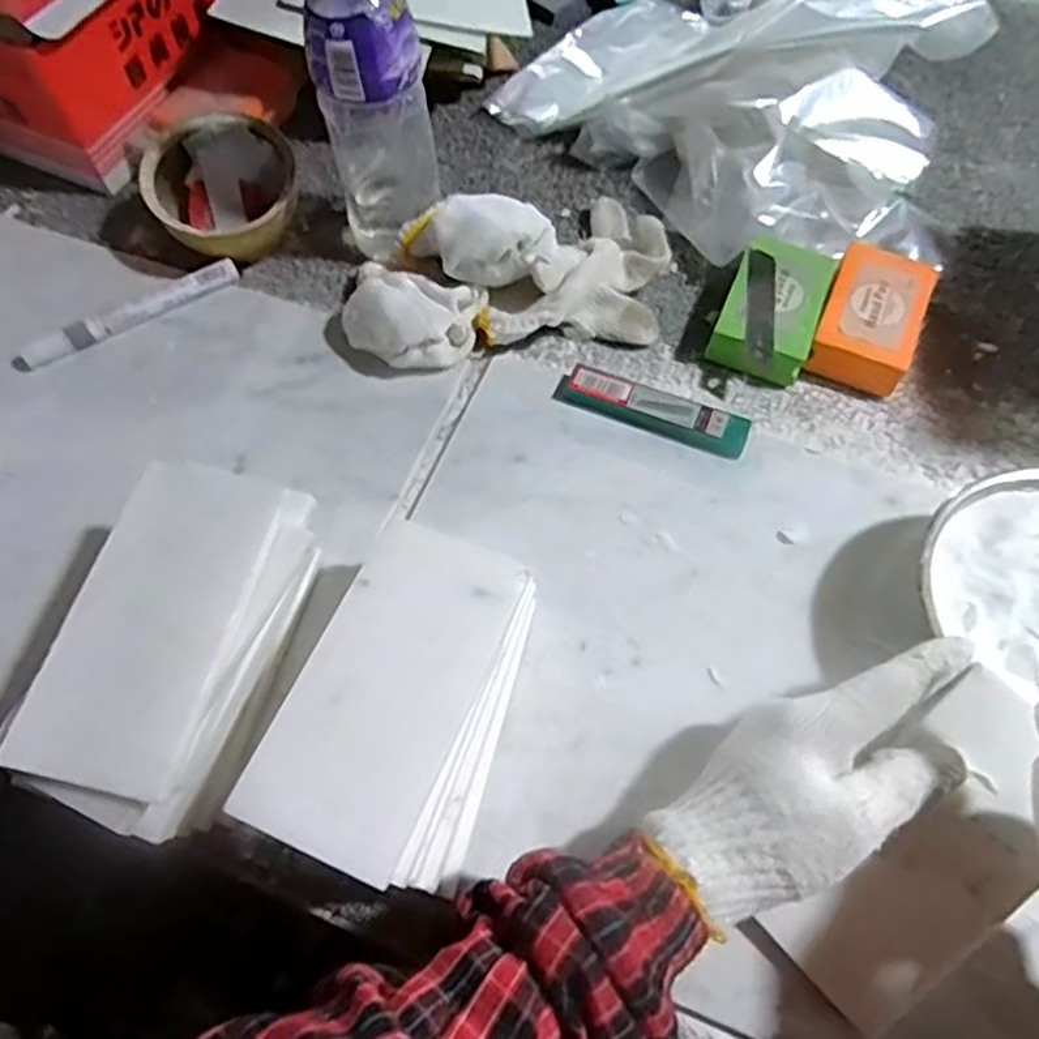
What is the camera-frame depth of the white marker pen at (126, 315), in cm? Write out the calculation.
Opposite edges: (11, 364), (237, 268)
Real size parallel to the image plane ≈ 16.0 cm
Size in pixels = √((237 − 11)² + (364 − 268)²) = 246 px
Focal length ≈ 770 px
Depth = focal length × real size ÷ size in pixels = 770 × 16.0 ÷ 246 = 50.1 cm
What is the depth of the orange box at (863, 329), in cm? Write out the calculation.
Opposite edges: (897, 253), (849, 389)
Real size parallel to the image plane ≈ 9.4 cm
Size in pixels = √((897 − 849)² + (389 − 253)²) = 144 px
Depth = focal length × real size ÷ size in pixels = 770 × 9.4 ÷ 144 = 50.3 cm
